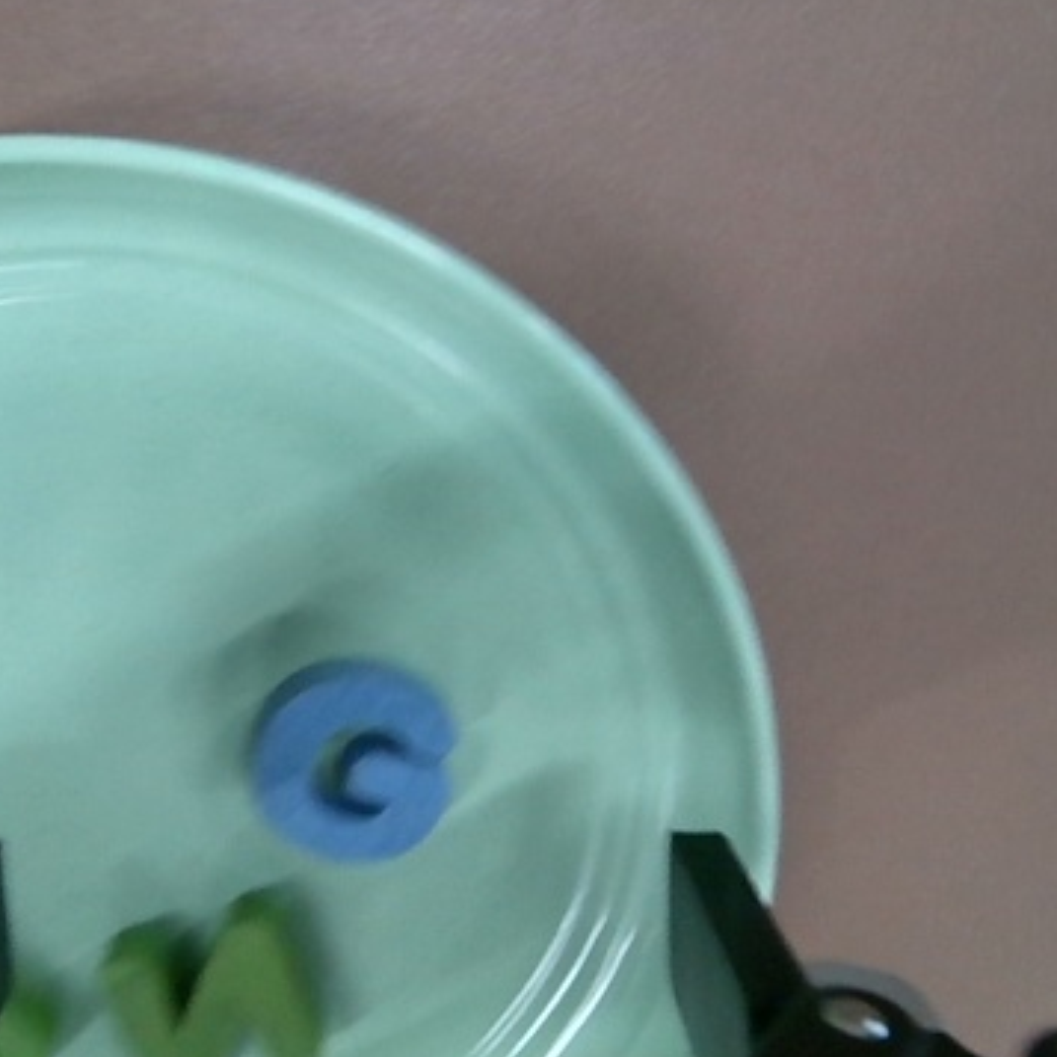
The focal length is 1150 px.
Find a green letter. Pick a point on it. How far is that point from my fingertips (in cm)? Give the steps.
Where the fingertips would meet: at (336, 857), depth ≈ 16.4 cm
Green letter: at (185, 1028), depth ≈ 18.4 cm
Ahead = object depth − fingertip depth = 18.4 − 16.4 = 2.0 cm
Right of the fingertips ≈ -2.6 cm
Down from the fingertips ≈ 3.5 cm
Distance = √(ahead² + right² + down²) = √(2.0² + (-2.6)² + 3.5²) = 4.8 cm
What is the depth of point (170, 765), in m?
0.180
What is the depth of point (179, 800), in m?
0.181
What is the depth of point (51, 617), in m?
0.174
